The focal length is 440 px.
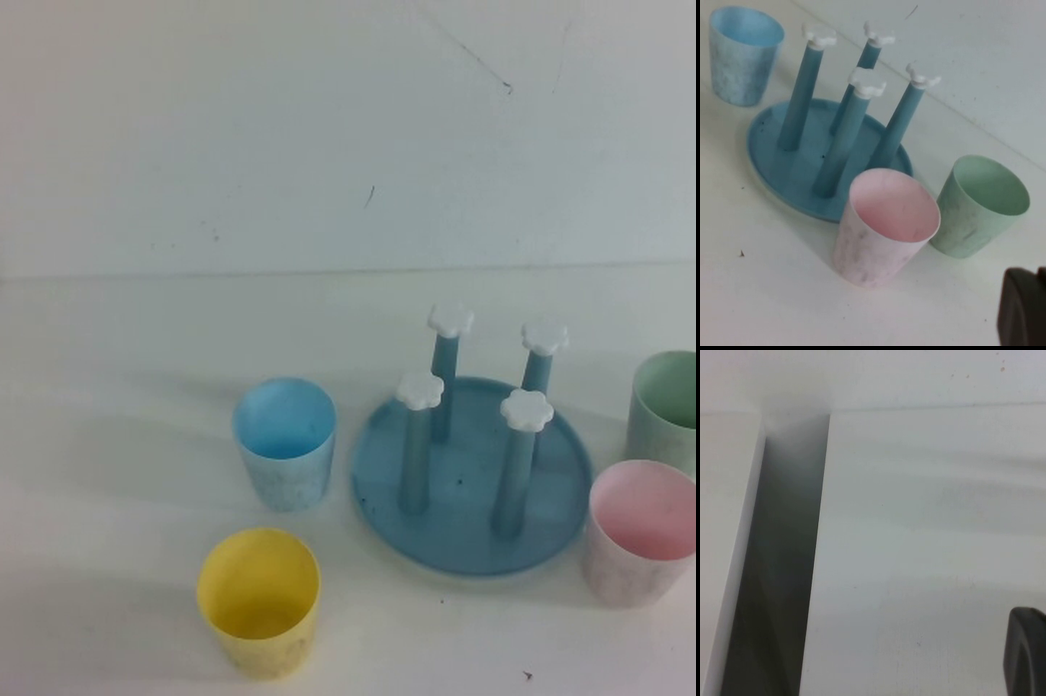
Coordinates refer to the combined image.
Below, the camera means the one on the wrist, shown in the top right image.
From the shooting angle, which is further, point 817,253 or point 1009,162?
point 1009,162

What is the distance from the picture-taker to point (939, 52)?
0.642 m

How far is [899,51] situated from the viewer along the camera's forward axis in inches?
26.38

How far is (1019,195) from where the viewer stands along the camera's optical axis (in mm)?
428

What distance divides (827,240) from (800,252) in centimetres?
3.1

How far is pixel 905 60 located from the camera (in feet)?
2.208

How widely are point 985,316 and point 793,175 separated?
23.1 centimetres

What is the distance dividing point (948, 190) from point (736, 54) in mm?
247

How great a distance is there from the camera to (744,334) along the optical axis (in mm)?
320

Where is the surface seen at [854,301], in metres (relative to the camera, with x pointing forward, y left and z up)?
(0.372, 0.016, -0.110)

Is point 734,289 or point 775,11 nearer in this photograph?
point 734,289

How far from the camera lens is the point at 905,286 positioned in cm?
40.3

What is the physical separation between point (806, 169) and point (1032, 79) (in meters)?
0.337

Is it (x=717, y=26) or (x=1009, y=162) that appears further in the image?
(x=1009, y=162)

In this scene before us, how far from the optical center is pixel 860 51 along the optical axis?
2.255 ft

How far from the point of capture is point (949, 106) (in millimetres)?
673

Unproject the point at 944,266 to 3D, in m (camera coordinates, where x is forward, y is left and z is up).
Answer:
(0.438, -0.072, -0.093)
